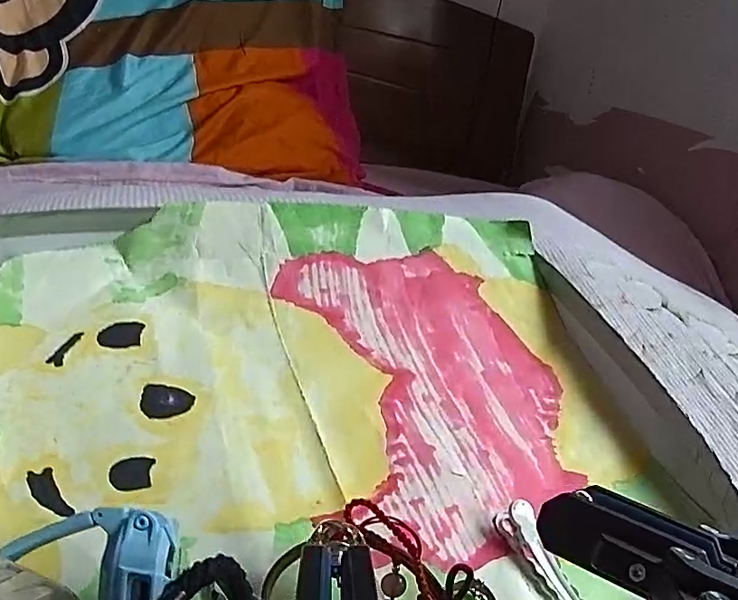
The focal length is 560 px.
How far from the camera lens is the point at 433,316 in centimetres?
31.4

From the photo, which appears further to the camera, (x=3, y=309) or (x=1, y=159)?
(x=1, y=159)

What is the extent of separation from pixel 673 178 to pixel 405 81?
2.491ft

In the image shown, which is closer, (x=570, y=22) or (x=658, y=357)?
(x=658, y=357)

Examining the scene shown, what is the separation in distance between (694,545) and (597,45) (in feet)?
5.32

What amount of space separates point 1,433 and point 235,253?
0.16 meters

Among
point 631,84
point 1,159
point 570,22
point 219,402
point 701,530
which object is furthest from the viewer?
point 570,22

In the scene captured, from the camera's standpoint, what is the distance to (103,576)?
0.10 metres

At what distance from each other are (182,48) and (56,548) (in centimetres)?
116.3

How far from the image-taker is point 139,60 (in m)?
1.02

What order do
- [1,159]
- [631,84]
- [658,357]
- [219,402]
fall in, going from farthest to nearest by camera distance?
[631,84] → [1,159] → [658,357] → [219,402]

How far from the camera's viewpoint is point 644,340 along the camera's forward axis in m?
0.36

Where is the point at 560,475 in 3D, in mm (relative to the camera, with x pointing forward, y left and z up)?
(242, -91, -79)

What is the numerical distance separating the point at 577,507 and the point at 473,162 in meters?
1.62

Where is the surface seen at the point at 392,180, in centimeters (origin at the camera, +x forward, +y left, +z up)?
(134.4, -6.0, 29.4)

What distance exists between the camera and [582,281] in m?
0.39

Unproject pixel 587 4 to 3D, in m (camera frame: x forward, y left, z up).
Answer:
(1.438, -0.658, 0.931)

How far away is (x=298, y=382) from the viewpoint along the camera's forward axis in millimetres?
246

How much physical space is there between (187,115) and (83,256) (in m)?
0.86

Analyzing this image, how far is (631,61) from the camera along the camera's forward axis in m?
1.29

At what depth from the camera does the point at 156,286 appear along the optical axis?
0.883ft

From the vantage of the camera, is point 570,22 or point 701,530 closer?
point 701,530

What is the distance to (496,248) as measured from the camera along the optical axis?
0.36 m
